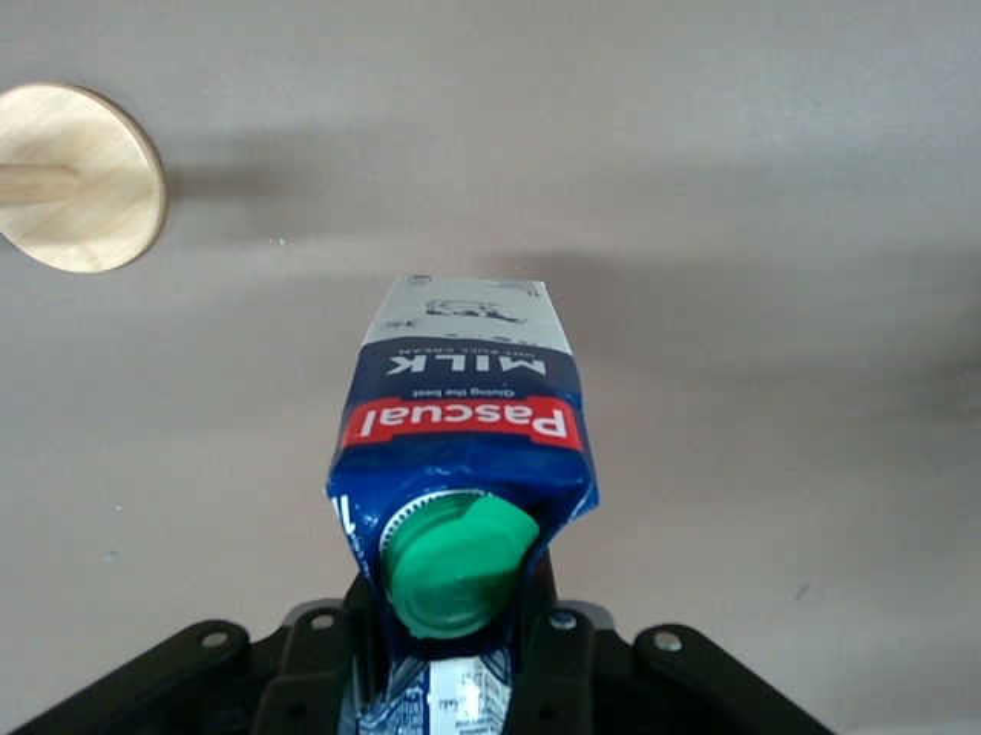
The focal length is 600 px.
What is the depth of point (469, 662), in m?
0.12
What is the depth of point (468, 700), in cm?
12.3
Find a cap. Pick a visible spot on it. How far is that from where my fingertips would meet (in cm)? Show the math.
Where the fingertips would meet: pixel (458, 598), depth ≈ 16.4 cm
Cap: pixel (451, 559), depth ≈ 11.7 cm
Ahead = object depth - fingertip depth = 11.7 - 16.4 = -4.7 cm
Right of the fingertips ≈ 0.2 cm
Down from the fingertips ≈ -2.6 cm
Distance = √(ahead² + right² + down²) = √((-4.7)² + 0.2² + (-2.6)²) = 5.4 cm
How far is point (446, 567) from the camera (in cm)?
11.7
